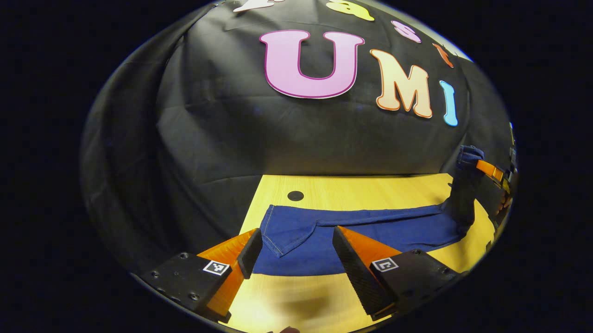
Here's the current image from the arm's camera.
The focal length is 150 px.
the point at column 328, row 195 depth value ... 49.0 centimeters
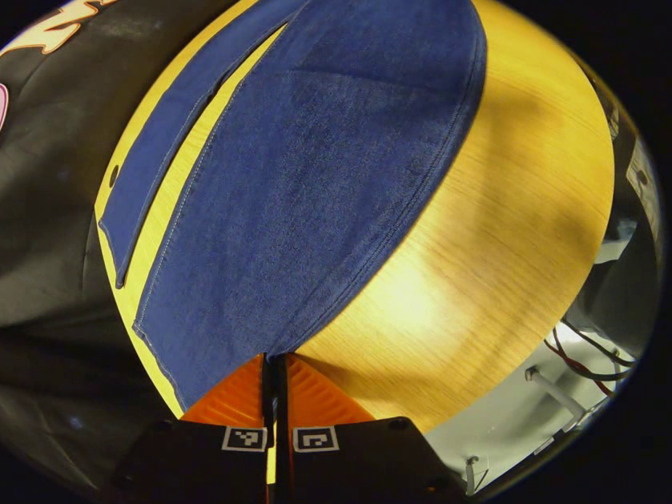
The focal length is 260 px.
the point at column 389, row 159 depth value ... 12.0 centimeters
